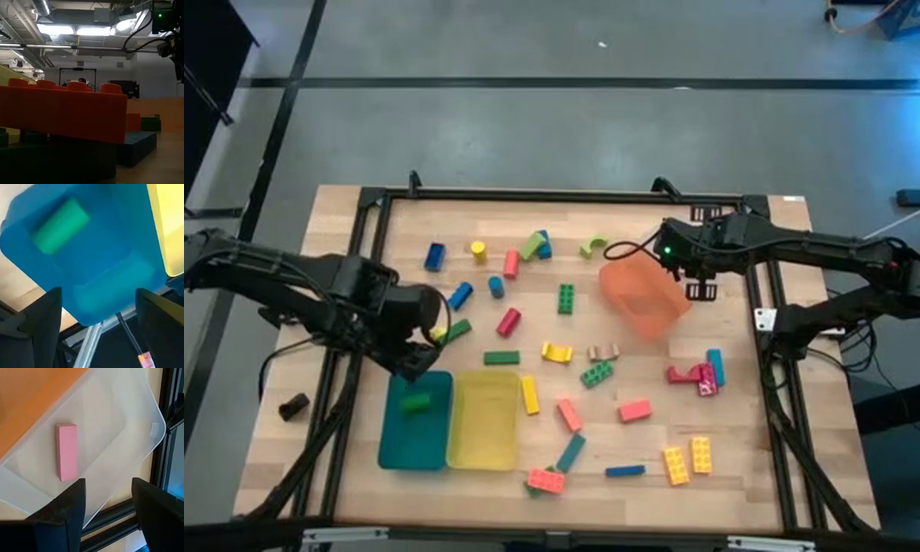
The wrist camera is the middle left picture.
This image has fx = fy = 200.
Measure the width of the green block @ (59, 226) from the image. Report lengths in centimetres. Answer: 3.0 centimetres.
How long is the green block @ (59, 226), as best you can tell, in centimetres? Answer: 6.0 centimetres.
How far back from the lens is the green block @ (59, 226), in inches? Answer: 7.6 inches.
